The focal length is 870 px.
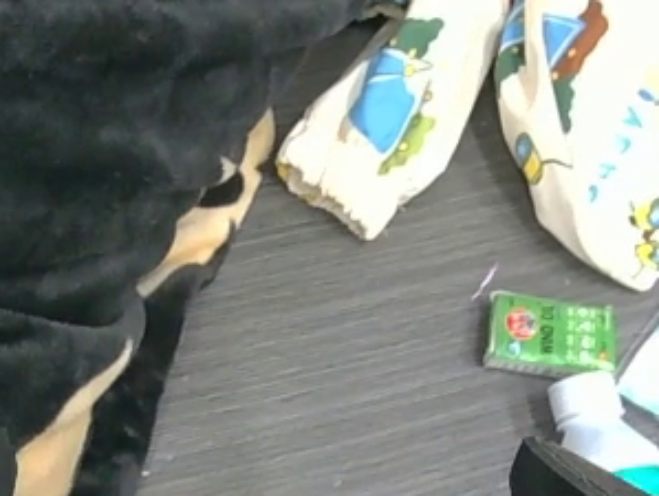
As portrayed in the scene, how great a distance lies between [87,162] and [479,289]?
0.226 meters

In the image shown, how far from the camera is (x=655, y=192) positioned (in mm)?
427

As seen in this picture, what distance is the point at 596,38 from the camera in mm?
414

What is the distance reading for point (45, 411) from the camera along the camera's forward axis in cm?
27.4

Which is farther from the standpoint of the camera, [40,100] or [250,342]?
[250,342]

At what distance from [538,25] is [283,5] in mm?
147

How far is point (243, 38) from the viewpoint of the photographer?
317 millimetres

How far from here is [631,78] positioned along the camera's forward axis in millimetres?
423

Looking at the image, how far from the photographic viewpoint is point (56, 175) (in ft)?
0.878

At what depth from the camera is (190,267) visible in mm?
404

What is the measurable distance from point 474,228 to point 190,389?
0.549 feet

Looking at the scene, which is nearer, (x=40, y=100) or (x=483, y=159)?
(x=40, y=100)

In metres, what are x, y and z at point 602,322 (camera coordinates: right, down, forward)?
(0.128, 0.036, 0.413)

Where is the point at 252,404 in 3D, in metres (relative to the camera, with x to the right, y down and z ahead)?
(-0.036, 0.073, 0.399)

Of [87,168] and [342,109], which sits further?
[342,109]

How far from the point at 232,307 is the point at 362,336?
0.065 metres

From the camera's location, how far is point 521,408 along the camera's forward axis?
1.342 ft

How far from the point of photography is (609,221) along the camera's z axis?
42.4 centimetres

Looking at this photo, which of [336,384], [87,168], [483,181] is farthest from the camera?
[483,181]

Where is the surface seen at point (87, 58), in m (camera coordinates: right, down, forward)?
(-0.073, -0.056, 0.262)

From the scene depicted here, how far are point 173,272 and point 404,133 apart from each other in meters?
0.128

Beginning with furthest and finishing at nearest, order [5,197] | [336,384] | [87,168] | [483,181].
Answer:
[483,181], [336,384], [87,168], [5,197]

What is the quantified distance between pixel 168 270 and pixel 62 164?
0.134m
